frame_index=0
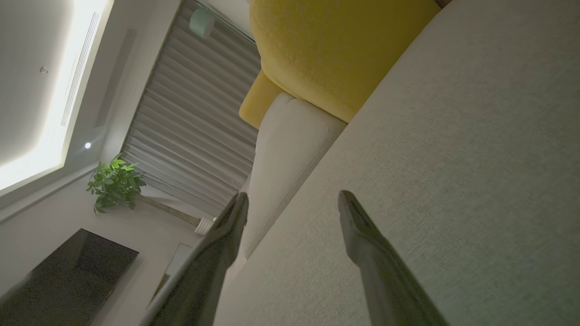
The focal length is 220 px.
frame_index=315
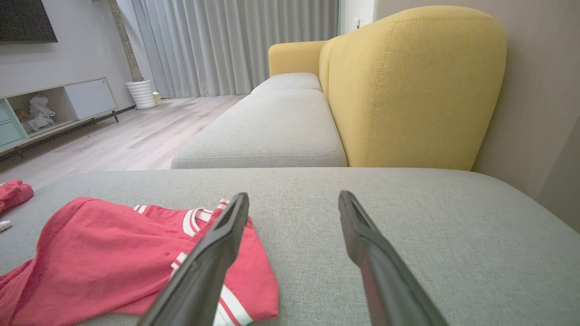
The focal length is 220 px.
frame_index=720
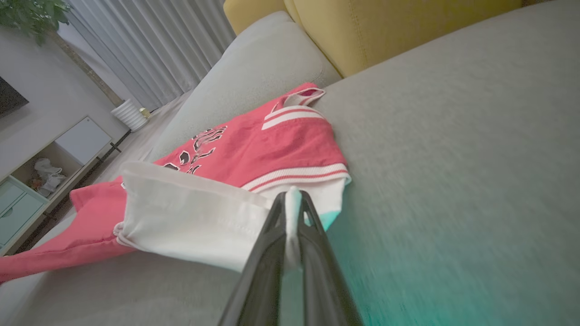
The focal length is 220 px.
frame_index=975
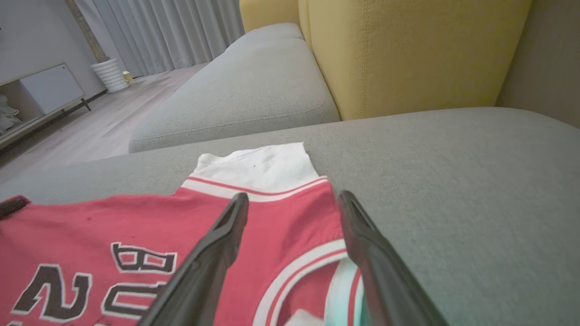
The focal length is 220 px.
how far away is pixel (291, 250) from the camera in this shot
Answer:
Around 0.17 metres.
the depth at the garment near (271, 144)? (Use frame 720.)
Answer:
Around 0.19 metres.
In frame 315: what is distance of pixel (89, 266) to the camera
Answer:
Around 0.24 metres.
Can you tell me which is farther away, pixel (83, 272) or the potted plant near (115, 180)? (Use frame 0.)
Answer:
The potted plant near (115, 180).
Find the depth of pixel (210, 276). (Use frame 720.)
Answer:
Around 0.15 metres.
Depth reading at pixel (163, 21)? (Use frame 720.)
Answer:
Around 2.98 metres.
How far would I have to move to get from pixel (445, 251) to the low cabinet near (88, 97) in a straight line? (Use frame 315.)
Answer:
Around 3.07 metres.
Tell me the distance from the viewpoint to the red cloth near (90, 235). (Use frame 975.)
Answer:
Around 0.21 metres.
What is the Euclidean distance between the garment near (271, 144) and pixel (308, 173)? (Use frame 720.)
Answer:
Around 0.05 metres.
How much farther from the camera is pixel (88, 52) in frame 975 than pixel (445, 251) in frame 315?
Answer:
2.42 metres.
